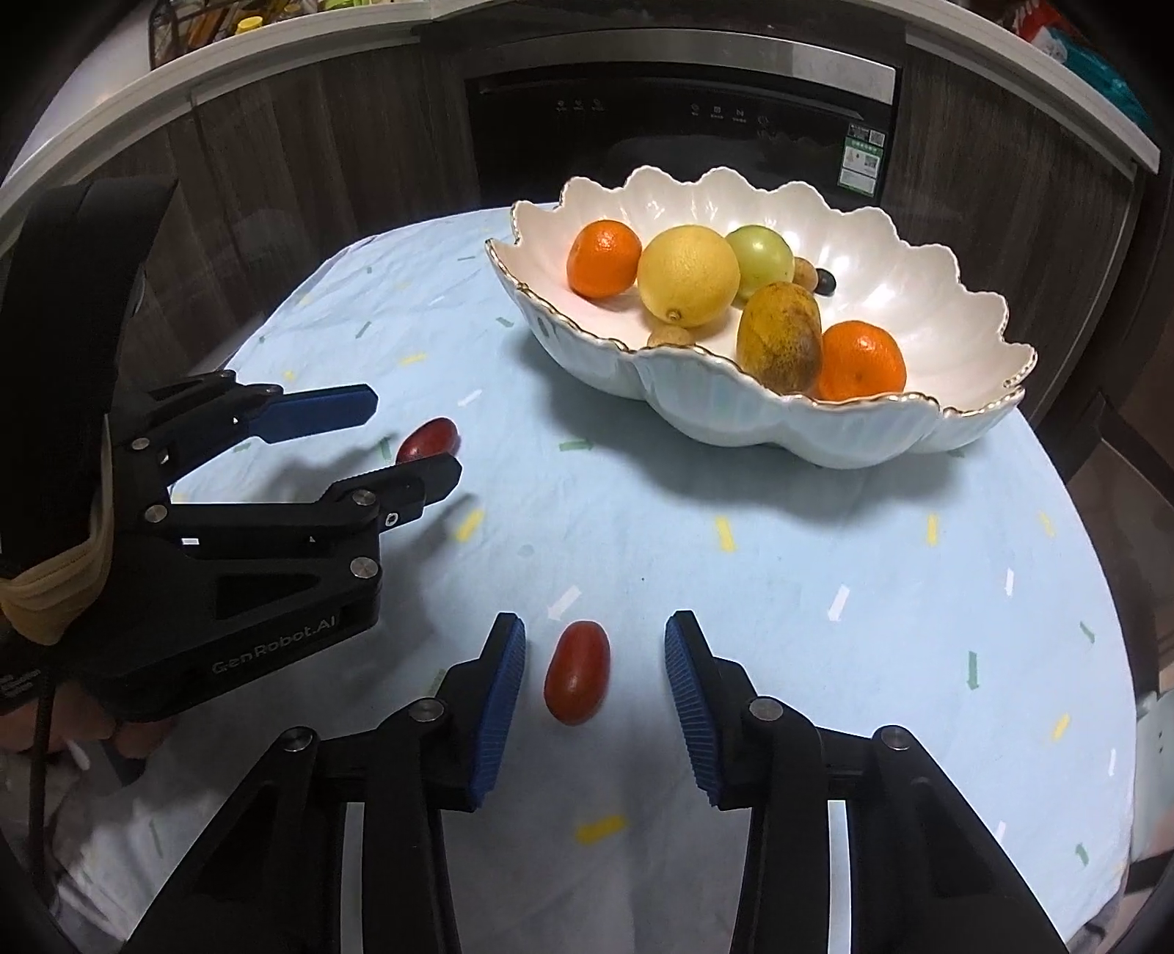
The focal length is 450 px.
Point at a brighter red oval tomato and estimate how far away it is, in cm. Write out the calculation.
Location: (580, 664)
Edges: (549, 665), (608, 680)
Apparent span = √((608 − 549)² + (680 − 665)²) = 61 px
Real span ≈ 1.7 cm
Distance from the camera = focal length × real span / apparent span = 450 × 1.7 / 61 = 12.5 cm
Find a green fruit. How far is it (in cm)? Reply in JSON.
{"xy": [764, 253], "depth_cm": 21.1}
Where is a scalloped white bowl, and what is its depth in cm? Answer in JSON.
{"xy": [968, 376], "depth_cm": 16.3}
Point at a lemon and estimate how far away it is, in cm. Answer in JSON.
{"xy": [687, 276], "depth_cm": 19.1}
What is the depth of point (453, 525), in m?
0.165
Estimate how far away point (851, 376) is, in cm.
16.3
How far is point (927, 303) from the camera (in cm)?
20.5
